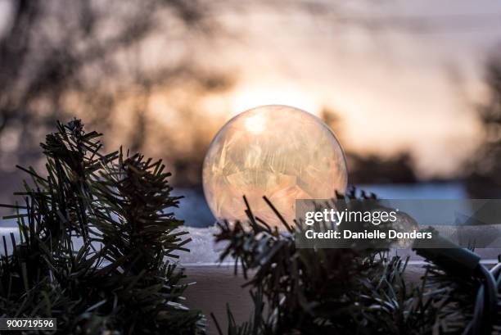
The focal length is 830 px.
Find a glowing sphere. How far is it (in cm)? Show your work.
Pixel: (271, 164)
Edges: (204, 180), (340, 147)
Apparent size = sqrt((340 - 204)^2 + (180 - 147)^2) = 140 px
True size: about 9.2 cm
Depth = focal length * true size / apparent size = 830 * 9.2 / 140 = 54.5 cm
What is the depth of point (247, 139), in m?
0.55
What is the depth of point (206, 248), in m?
0.48
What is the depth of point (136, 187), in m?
0.43
